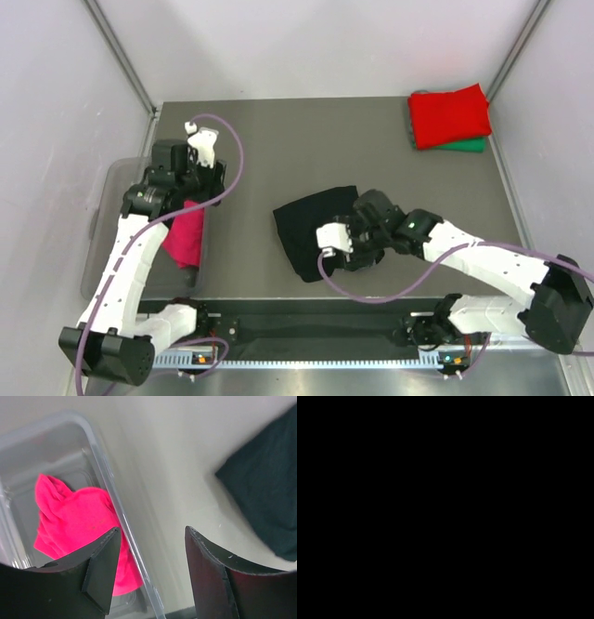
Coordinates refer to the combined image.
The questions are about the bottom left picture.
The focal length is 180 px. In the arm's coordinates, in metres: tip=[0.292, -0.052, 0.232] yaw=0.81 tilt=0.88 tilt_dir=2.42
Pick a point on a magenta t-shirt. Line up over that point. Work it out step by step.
Magenta t-shirt: pixel (74, 526)
Spot straight below the gripper: (158, 518)
Offset right in the picture ≈ -0.140 m
Offset up in the picture ≈ -0.011 m
Picture right, in the arm's axes = (cos(yaw), sin(yaw)) = (cos(0.81), sin(0.81)) = (0.689, 0.724)
Picture up, in the arm's axes = (-sin(yaw), cos(yaw)) = (-0.724, 0.689)
Move = offset right × picture right + offset up × picture up = -0.140 × (0.689, 0.724) + (-0.011) × (-0.724, 0.689) = (-0.088, -0.109) m
New position = tip + move = (0.292, -0.052) + (-0.088, -0.109) = (0.204, -0.161) m
Distance to move = √((-0.088)² + (-0.109)²) = 0.140 m
Lined up before moving (within 0.02 m)? 0.140 ≥ 0.02, so no
